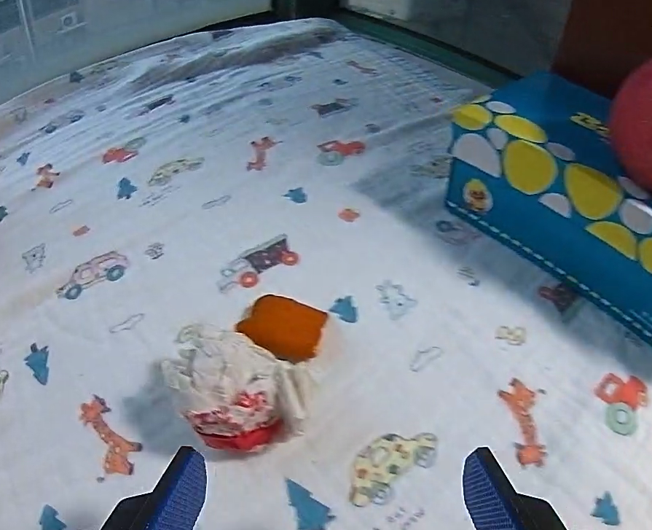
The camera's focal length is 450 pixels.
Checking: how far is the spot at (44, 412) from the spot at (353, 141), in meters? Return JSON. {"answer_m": 0.319}
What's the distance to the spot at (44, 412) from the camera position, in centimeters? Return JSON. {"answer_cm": 20.5}
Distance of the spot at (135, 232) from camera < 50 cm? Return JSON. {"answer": true}
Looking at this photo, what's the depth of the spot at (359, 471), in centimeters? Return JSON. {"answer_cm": 19.2}
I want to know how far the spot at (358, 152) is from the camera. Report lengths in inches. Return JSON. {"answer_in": 14.8}
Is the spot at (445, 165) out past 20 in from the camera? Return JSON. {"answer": false}
